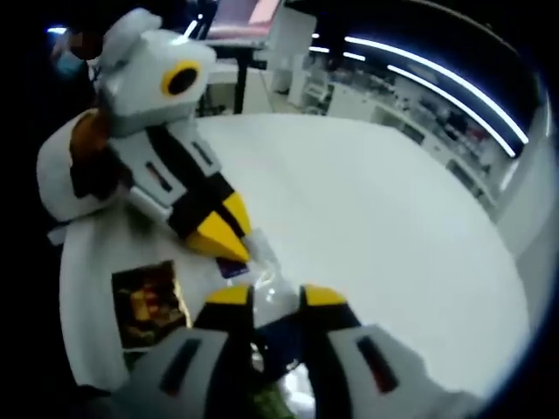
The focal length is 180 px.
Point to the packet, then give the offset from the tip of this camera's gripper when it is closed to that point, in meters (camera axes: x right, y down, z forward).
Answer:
(267, 280), offset (-0.019, 0.001, 0.006)

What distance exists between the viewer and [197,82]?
95 millimetres

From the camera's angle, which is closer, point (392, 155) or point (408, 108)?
point (392, 155)

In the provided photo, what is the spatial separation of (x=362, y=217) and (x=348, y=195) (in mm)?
41

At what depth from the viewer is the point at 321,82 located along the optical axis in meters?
2.573

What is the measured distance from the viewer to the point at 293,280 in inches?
5.53

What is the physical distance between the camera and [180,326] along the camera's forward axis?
9.4 cm

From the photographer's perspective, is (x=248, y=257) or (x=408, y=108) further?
(x=408, y=108)

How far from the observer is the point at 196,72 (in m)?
0.084

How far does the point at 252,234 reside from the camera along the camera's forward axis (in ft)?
0.472

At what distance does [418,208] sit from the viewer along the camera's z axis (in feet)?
0.853

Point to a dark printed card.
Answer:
(144, 297)

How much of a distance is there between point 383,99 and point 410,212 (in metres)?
4.679

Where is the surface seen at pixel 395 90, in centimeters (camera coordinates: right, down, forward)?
(288.3, -289.7, 313.0)

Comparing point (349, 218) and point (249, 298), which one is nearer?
point (249, 298)

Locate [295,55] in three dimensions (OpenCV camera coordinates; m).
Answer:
(0.363, -3.187, 2.838)

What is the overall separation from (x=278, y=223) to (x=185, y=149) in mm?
110

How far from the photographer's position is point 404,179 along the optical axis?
0.327 m

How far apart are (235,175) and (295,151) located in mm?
123
